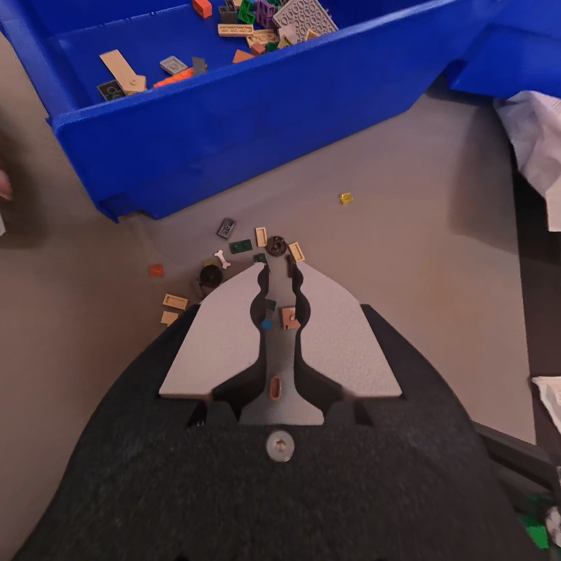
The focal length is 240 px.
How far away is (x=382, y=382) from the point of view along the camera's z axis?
0.217 ft

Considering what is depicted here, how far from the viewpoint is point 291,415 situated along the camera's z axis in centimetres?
16.6

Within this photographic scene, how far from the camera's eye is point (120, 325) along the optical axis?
0.530 feet

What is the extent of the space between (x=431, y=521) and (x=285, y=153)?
20.4cm

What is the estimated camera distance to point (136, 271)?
0.170 metres

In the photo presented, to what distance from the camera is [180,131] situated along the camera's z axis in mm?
109

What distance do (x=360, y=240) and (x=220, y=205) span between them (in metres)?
0.120

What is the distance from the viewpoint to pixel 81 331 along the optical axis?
0.157m

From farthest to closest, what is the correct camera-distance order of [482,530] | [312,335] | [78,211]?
[78,211] → [312,335] → [482,530]

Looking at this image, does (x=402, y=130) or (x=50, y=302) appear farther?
(x=402, y=130)

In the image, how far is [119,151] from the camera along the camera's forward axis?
10.2 cm

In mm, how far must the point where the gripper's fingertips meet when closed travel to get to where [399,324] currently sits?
117

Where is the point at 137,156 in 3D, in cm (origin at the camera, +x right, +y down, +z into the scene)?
(-6.7, -5.8, 11.0)

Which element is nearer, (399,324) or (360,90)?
(360,90)

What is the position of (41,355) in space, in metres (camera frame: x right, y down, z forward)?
(-0.154, 0.048, 0.151)

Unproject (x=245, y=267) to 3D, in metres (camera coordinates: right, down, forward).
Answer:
(-0.027, -0.010, 0.183)

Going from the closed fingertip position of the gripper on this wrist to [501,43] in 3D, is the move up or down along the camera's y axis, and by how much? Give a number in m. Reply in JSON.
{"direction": "up", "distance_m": 0.185}

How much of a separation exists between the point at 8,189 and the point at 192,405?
0.176 meters

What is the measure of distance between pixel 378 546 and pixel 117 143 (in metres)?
0.143

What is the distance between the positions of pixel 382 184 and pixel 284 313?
151 mm

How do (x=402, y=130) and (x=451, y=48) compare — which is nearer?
(x=451, y=48)

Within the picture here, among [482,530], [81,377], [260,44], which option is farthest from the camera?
[260,44]

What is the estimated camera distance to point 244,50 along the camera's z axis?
221 millimetres

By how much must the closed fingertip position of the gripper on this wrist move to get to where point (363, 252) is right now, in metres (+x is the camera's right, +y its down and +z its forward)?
(0.070, -0.016, 0.056)

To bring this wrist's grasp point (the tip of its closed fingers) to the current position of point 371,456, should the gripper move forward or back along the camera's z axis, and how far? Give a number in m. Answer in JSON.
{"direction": "back", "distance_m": 0.096}

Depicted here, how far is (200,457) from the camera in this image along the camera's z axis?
0.156ft

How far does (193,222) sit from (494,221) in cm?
27.8
